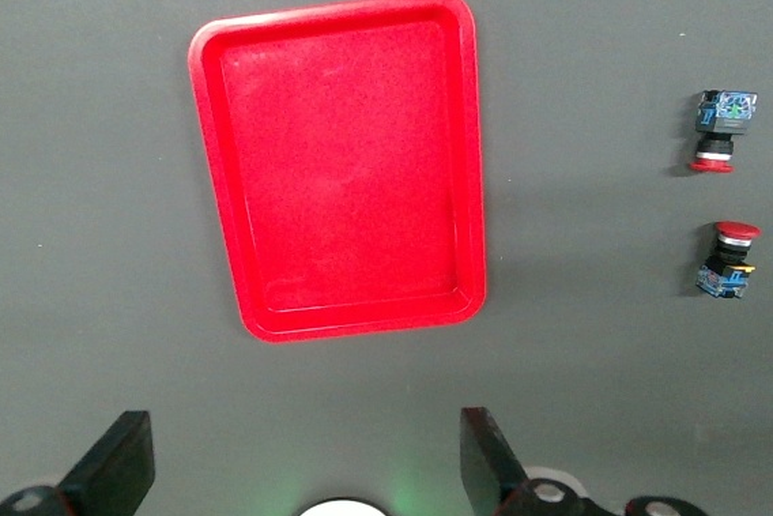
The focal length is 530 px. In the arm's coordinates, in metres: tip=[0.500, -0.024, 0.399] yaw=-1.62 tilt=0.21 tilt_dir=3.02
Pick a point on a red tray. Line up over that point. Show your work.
Red tray: pixel (344, 172)
Where the gripper would land: (337, 188)
Error right in the image ≈ 0.008 m
Error up in the image ≈ 0.017 m
Image right, in the arm's axes = (cos(yaw), sin(yaw)) = (cos(-1.62), sin(-1.62)) = (-0.049, -0.999)
Image up, in the arm's axes = (-sin(yaw), cos(yaw)) = (0.999, -0.049)
Move = error right × image right + error up × image up = 0.008 × (-0.049, -0.999) + 0.017 × (0.999, -0.049) = (0.017, -0.009) m
Target = tip + move = (0.500, -0.024) + (0.017, -0.009) = (0.517, -0.033) m
Distance to move = √(0.017² + (-0.009)²) = 0.019 m
Lined up before the move (within 0.02 m)? 0.019 < 0.02, so yes
